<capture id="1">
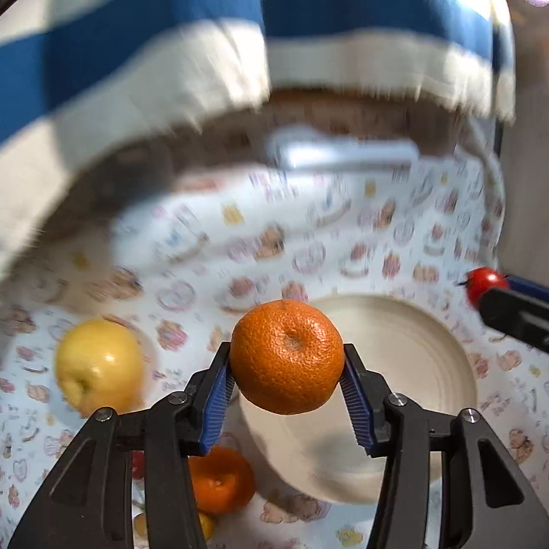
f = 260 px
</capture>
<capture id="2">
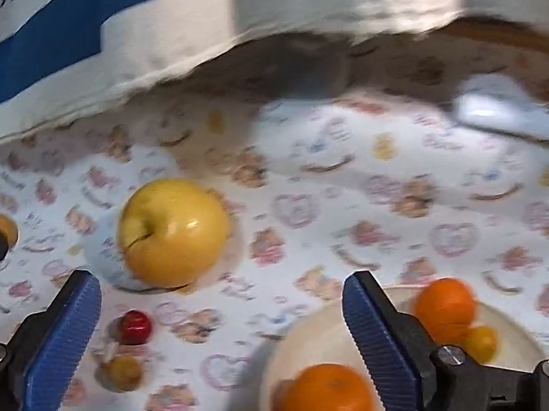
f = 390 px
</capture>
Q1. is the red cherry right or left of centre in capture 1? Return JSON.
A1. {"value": "right"}

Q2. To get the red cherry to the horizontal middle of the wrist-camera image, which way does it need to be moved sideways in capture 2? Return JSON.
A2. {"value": "right"}

